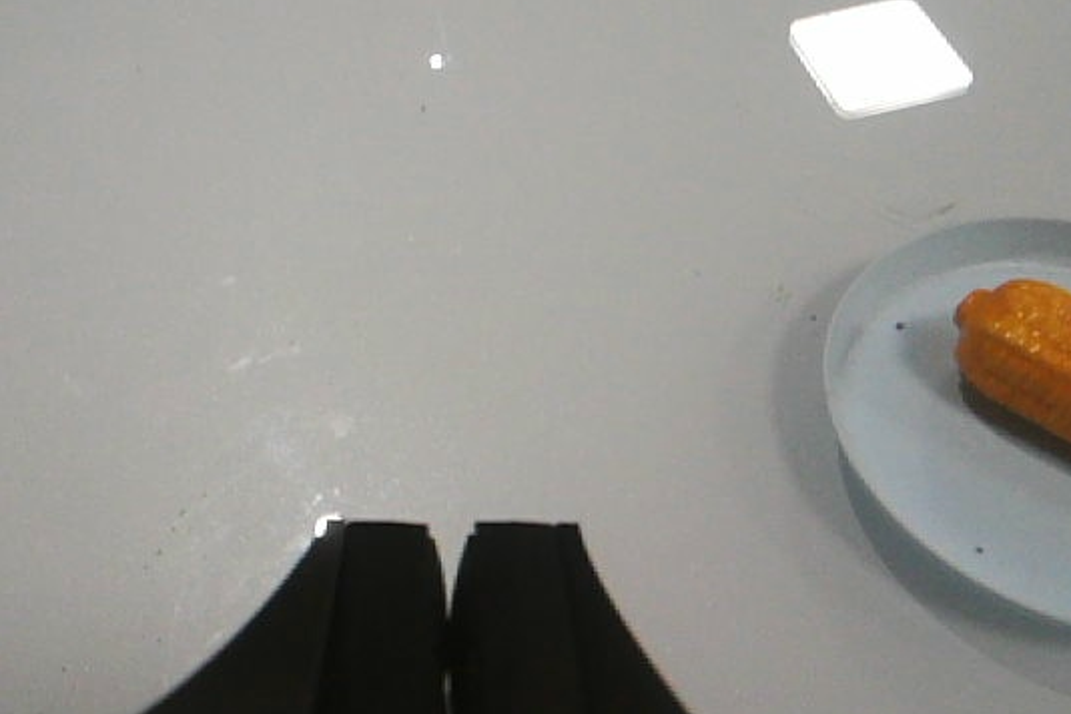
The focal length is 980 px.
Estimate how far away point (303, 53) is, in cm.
57.1
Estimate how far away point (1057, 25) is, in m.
0.53
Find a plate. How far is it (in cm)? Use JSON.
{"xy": [993, 498], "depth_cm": 37.2}
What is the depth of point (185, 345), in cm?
44.9
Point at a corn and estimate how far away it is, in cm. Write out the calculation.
Pixel: (1023, 327)
Edges: (1021, 279), (1021, 416)
Size in pixels = 416 - 279 = 137 px
Physical size ~ 5.2 cm
Distance = focal length * physical size / size in pixels = 980 * 5.2 / 137 = 37.2 cm
